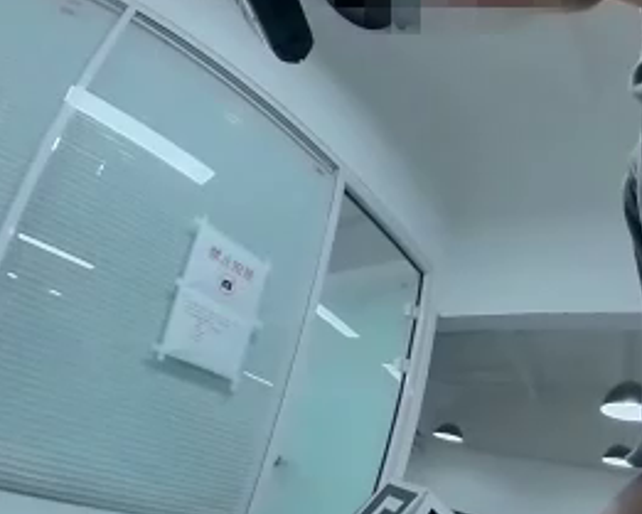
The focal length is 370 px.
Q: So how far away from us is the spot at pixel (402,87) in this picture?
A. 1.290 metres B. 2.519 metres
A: B
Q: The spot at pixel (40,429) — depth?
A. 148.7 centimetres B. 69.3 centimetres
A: B
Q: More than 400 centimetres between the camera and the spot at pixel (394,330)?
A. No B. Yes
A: A
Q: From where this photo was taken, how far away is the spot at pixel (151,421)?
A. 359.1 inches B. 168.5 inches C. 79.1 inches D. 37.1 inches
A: D
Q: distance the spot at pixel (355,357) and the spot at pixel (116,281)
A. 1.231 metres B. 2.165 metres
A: A
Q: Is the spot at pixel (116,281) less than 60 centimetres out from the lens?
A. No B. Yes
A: A
